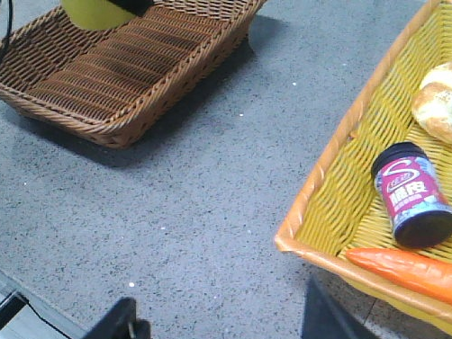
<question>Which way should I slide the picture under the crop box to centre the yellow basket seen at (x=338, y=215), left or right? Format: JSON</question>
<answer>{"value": "left"}</answer>
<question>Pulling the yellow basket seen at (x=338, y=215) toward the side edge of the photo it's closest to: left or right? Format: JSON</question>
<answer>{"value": "right"}</answer>
